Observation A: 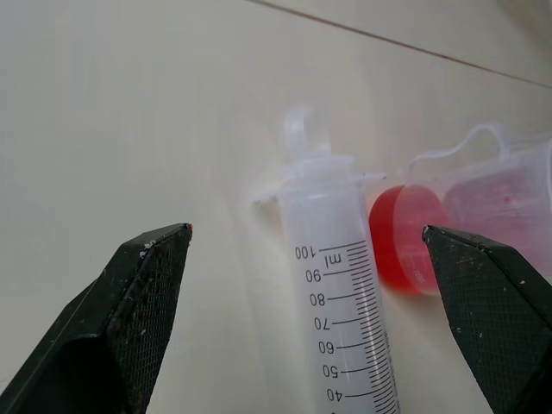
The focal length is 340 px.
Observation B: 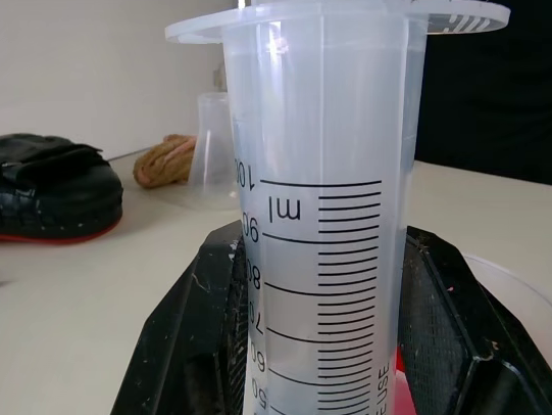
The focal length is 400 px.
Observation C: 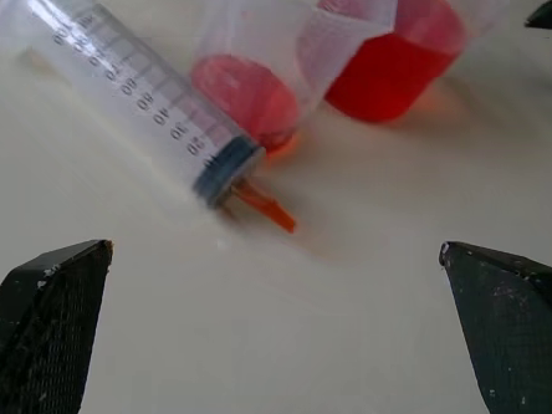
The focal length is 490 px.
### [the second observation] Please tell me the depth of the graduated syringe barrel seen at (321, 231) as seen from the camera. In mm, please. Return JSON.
{"estimate_mm": 72}

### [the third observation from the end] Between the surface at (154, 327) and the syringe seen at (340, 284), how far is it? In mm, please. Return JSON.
{"estimate_mm": 91}

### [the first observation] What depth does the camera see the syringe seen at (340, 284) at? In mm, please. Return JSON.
{"estimate_mm": 146}

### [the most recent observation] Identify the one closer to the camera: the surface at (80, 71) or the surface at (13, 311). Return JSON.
{"estimate": "surface at (13, 311)"}

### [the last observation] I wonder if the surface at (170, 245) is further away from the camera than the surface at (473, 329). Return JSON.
{"estimate": true}

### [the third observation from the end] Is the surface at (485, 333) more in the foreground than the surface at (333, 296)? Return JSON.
{"estimate": true}

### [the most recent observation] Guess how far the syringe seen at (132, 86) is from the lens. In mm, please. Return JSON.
{"estimate_mm": 211}

